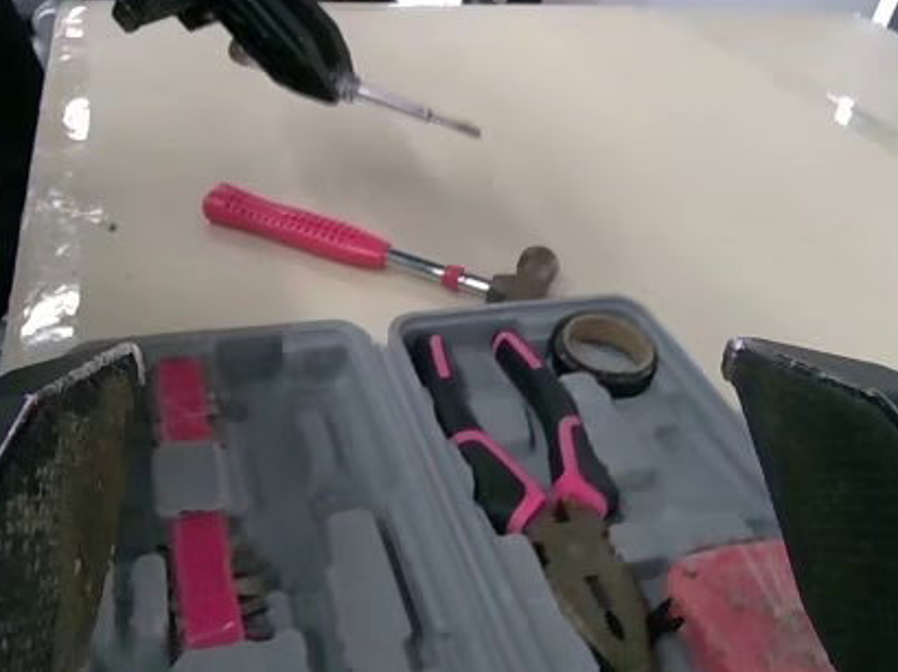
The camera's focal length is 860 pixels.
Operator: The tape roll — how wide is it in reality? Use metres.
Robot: 0.042
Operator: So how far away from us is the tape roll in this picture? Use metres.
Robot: 0.347
